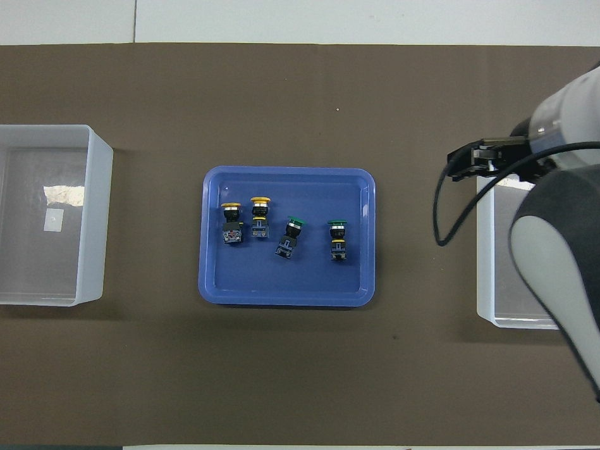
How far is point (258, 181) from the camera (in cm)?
86.0
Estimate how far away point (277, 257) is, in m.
0.84
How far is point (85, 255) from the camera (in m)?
0.76
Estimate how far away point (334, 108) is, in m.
0.88
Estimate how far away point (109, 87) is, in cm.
88.6
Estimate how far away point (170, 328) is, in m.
0.84
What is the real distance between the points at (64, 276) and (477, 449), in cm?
85.2
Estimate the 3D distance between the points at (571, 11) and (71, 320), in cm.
119.6
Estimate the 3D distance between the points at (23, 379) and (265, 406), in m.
0.46
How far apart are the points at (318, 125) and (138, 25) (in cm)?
43.5
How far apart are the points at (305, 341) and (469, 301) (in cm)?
32.8
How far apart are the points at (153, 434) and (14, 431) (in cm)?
25.9
